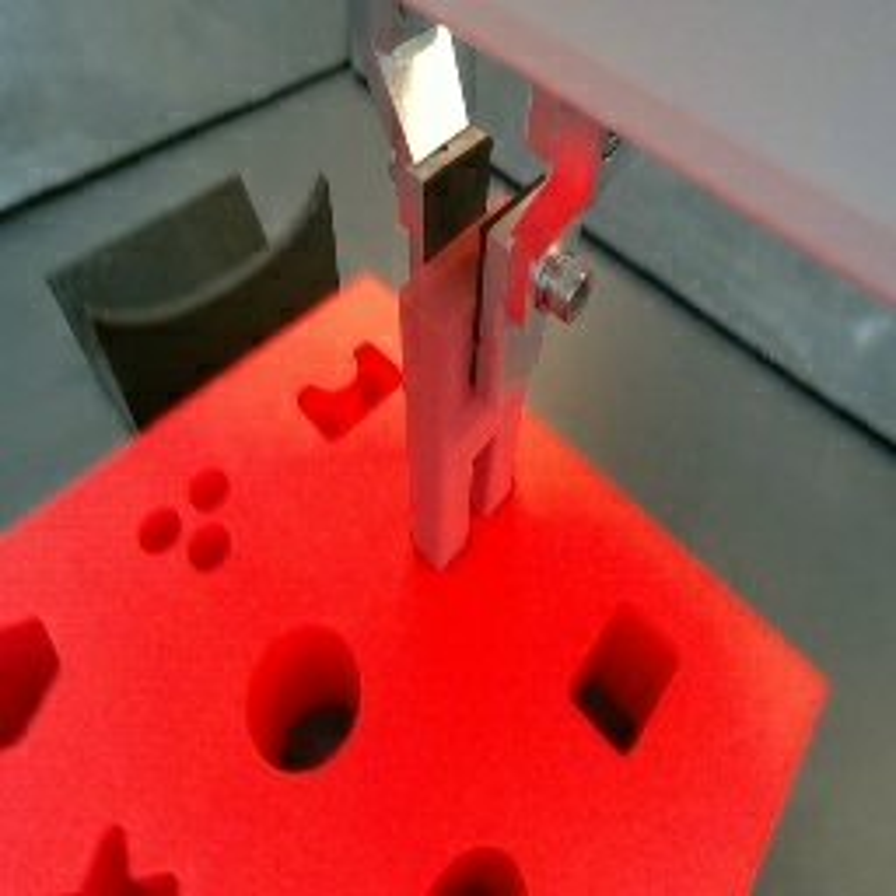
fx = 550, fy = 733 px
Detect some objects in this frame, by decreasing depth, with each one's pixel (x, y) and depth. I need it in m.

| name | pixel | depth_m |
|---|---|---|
| dark gray curved block | [173, 302] | 0.249 |
| red shape sorter board | [232, 666] | 0.172 |

